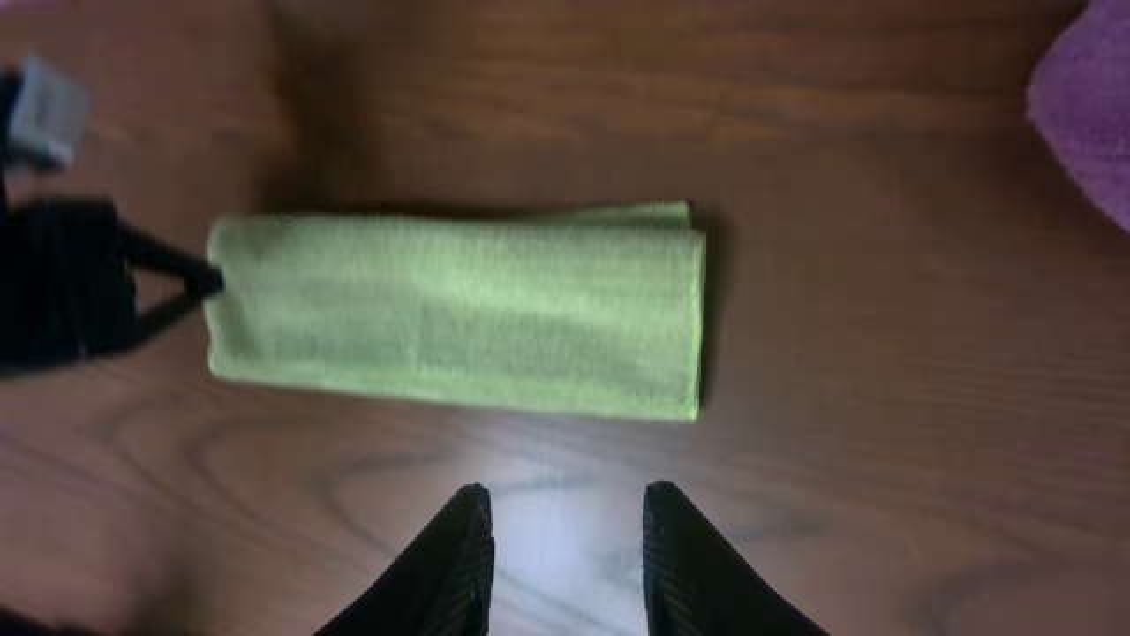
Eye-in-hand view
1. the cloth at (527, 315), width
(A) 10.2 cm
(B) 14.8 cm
(A)
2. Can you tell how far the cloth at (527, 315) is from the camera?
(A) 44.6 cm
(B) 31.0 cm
(B)
